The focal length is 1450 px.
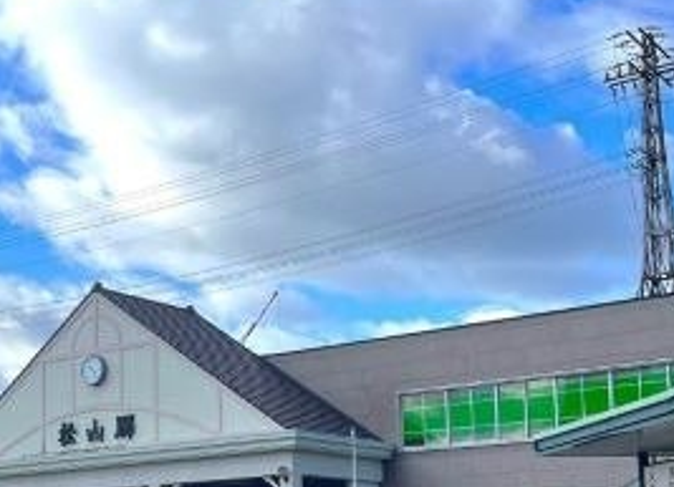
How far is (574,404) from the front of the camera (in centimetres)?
4318

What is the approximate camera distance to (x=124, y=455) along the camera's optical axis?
46348mm

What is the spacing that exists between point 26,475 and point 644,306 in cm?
2181

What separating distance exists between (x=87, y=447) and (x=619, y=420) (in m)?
28.0

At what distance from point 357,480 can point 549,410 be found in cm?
636

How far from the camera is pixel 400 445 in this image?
46969 millimetres

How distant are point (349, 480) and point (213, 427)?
4.60 m

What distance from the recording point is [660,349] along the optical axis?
1639 inches

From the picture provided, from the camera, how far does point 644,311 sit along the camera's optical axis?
42.3 meters

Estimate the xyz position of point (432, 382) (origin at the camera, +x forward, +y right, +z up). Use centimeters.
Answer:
(4645, 308, -446)

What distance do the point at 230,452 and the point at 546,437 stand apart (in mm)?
18235

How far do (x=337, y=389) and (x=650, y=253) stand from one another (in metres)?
17.5

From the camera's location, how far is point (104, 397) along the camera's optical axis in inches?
1904

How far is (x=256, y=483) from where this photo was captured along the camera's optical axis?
157 feet

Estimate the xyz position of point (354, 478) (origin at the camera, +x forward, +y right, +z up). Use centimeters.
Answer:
(4380, 54, -714)

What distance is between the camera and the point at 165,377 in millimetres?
46900

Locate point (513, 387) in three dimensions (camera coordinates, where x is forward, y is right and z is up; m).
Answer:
(44.68, 5.45, -4.45)

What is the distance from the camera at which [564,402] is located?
4337 centimetres

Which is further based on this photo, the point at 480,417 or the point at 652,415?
the point at 480,417
